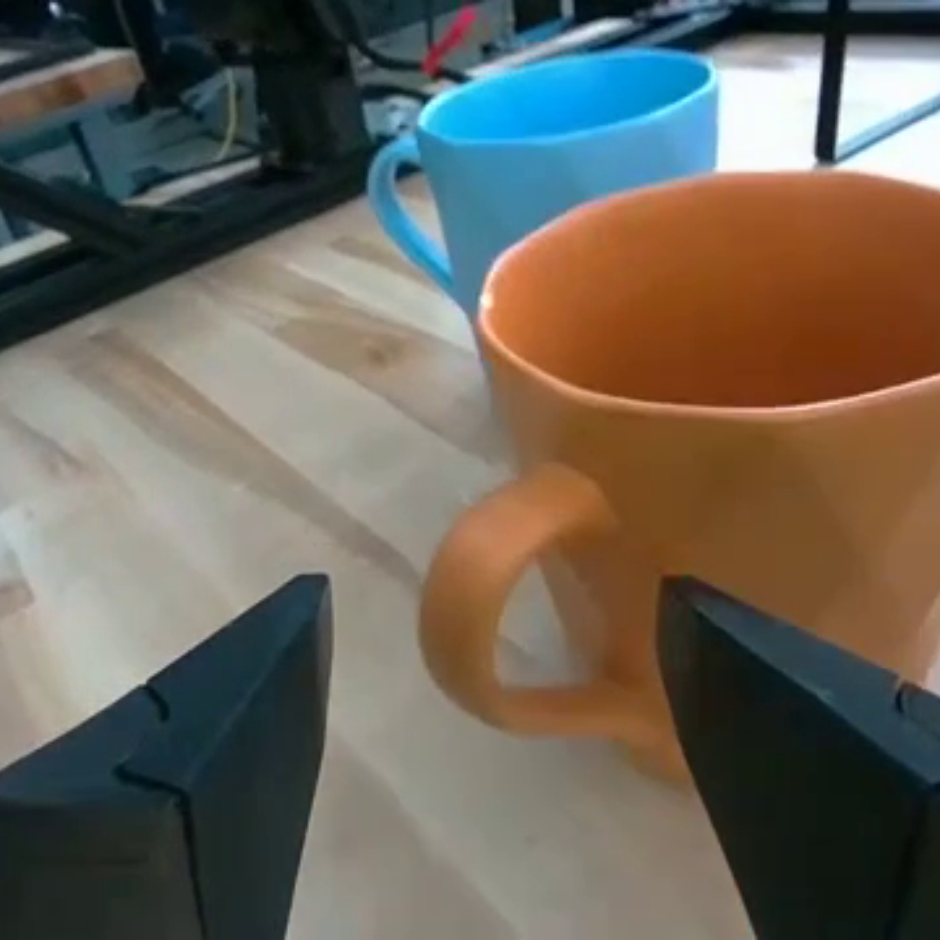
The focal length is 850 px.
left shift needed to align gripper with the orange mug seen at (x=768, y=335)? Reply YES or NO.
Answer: NO.
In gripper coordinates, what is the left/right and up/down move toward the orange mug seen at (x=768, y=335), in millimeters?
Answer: right: 58, up: 20
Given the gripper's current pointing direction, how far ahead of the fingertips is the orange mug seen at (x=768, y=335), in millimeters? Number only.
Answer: 77
